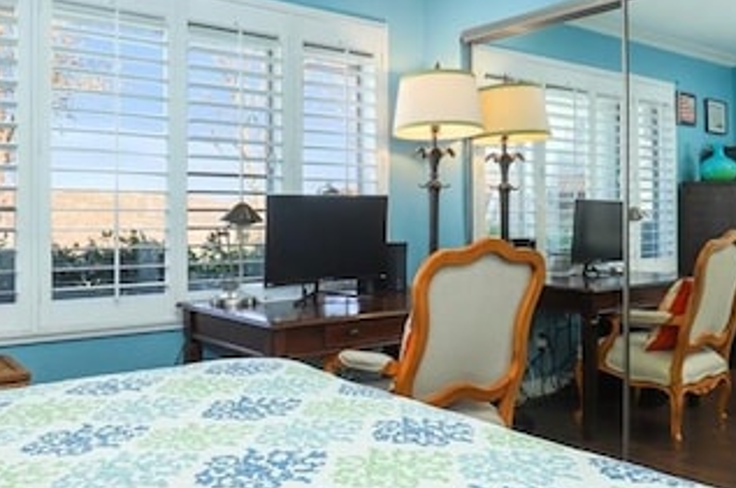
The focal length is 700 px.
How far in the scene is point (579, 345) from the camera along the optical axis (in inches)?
136

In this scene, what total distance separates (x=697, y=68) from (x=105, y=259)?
102 inches

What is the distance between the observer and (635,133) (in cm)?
319

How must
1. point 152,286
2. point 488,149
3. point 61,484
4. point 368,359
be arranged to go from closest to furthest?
1. point 61,484
2. point 368,359
3. point 152,286
4. point 488,149

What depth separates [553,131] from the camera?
3500 millimetres

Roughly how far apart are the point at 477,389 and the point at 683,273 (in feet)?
3.91

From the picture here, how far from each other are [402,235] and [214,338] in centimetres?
139

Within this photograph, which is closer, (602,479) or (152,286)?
(602,479)

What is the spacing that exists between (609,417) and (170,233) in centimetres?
218

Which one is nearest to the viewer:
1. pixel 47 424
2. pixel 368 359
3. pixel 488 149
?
pixel 47 424

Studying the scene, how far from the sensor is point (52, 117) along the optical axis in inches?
105

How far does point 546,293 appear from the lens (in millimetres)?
3541

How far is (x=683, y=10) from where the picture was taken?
9.89 feet

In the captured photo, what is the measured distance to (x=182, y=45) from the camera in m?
3.04

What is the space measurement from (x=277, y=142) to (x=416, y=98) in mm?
705

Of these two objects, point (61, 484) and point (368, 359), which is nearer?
point (61, 484)

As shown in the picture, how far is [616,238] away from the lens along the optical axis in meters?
3.28

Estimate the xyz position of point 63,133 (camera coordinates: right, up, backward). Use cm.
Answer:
(-124, 45, -270)

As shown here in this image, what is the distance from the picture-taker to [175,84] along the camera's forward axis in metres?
3.02

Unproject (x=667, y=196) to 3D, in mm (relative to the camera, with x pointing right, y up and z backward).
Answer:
(1265, 212, -3161)

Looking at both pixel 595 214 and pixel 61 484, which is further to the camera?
pixel 595 214

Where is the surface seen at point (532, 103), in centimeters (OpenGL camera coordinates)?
(80, 70, -355)

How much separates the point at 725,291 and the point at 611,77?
3.35 ft
